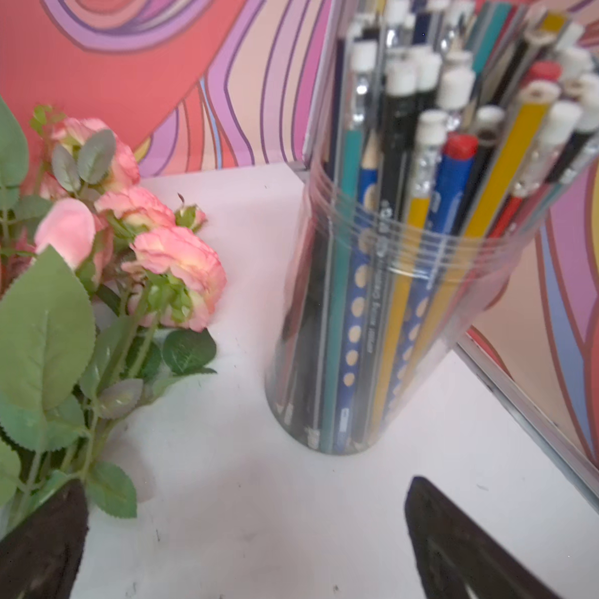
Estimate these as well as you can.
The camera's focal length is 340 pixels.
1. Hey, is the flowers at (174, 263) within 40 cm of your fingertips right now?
yes
